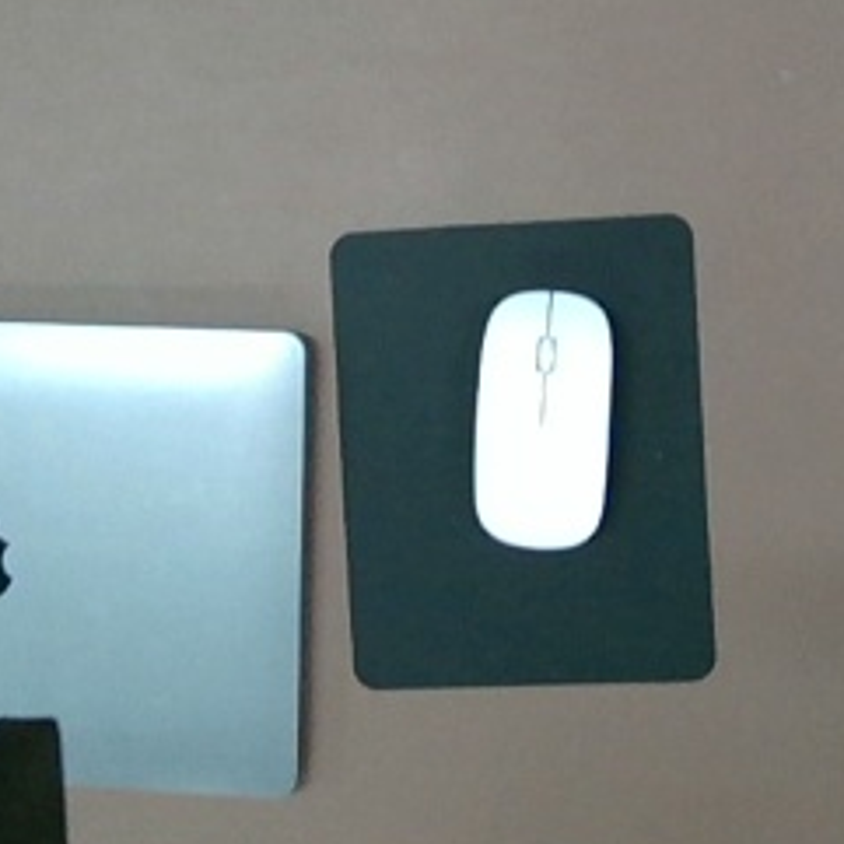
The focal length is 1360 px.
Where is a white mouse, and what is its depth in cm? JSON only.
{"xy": [548, 344], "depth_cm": 59.5}
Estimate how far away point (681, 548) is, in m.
0.606
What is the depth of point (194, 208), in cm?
62.3
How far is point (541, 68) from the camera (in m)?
0.610
